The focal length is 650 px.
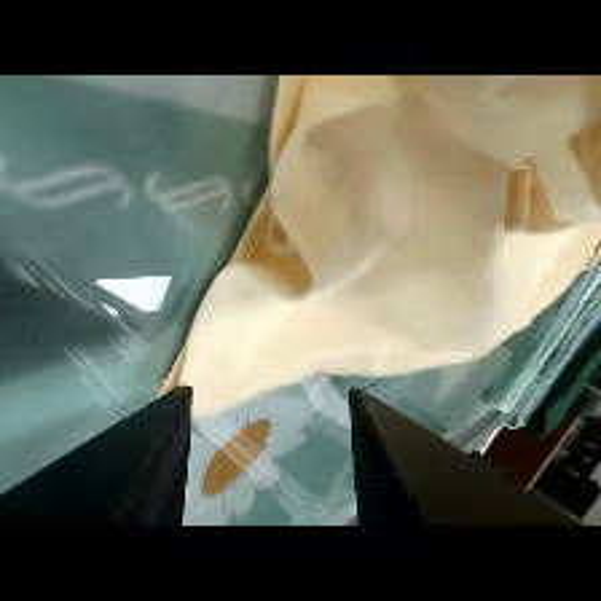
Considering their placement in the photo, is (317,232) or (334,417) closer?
(317,232)

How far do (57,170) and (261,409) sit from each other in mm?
155

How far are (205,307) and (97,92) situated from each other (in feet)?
0.254

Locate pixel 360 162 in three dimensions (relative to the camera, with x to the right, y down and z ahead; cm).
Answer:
(2.7, -4.9, 21.2)

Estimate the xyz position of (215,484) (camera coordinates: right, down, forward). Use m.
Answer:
(-0.027, 0.072, 0.268)

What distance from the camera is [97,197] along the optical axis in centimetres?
13.7

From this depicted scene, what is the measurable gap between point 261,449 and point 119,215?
166mm

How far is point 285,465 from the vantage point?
12.63 inches

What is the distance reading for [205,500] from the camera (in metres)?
0.269

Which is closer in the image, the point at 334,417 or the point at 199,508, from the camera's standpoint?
the point at 199,508

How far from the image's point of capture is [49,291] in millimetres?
141

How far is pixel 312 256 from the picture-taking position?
0.218 metres

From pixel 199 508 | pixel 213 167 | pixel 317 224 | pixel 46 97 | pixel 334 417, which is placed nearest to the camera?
pixel 46 97

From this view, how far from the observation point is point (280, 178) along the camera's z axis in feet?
0.597

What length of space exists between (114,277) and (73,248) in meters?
0.017

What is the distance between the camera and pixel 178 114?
0.142 metres

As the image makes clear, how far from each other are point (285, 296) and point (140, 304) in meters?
0.063

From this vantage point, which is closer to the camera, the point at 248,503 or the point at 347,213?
the point at 347,213

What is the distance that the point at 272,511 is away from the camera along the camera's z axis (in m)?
0.346

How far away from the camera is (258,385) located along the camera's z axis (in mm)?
239

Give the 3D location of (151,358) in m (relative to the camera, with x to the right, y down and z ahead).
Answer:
(-0.037, 0.014, 0.184)

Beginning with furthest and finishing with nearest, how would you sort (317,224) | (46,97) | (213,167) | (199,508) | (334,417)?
1. (334,417)
2. (199,508)
3. (317,224)
4. (213,167)
5. (46,97)

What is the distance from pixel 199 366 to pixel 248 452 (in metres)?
0.085
